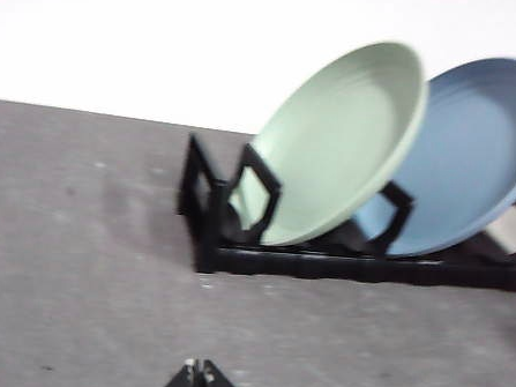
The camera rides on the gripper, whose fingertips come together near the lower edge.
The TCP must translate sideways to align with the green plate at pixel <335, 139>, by 0.124 m right.
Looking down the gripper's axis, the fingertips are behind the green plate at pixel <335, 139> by 0.375 m.
